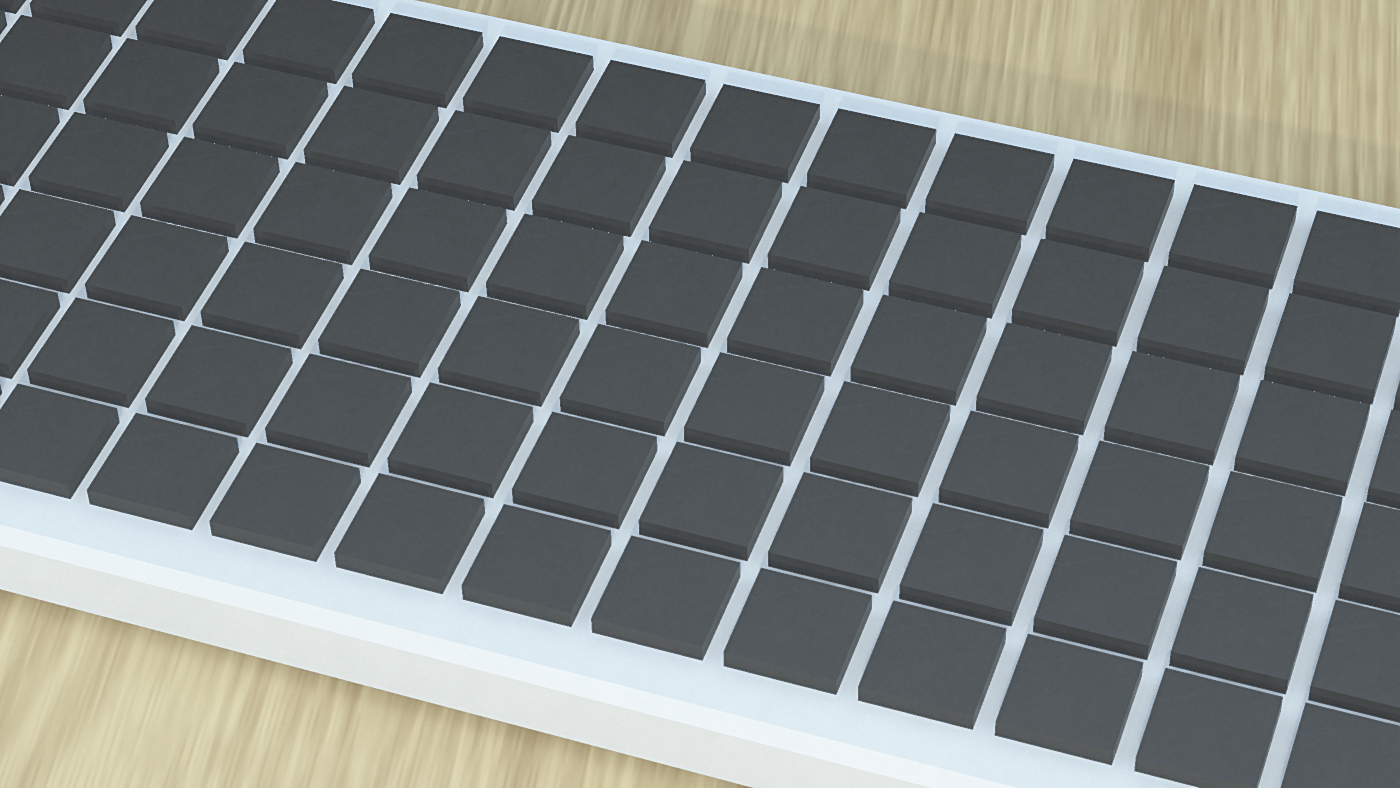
Distance of the point at (20, 19) relative to the point at (71, 442) (centimetres)? A rough figure will do. ~10 centimetres
What depth would a depth sensor at the camera report for the point at (387, 329) (centimetres)? A rough figure will do. ~52 centimetres
What's the length of the vector from the point at (387, 329) to the point at (1121, 434) (centimetres)? A rough figure will do. ~11 centimetres
How much distance lies between the point at (513, 27) and the point at (469, 432), point to point (centimetres)? A rough figure will do. ~9 centimetres
What's the depth to the point at (513, 27) (centimetres)? A rough figure will do. ~57 centimetres
Range to the point at (20, 19) (centimetres)? A rough figure will do. ~57 centimetres
What's the distance to the point at (469, 432) from the camera position (centimetres)? A rough figure will do. ~50 centimetres
From the viewpoint of this shot, is the point at (71, 442) under 20 centimetres away? (yes/no) no
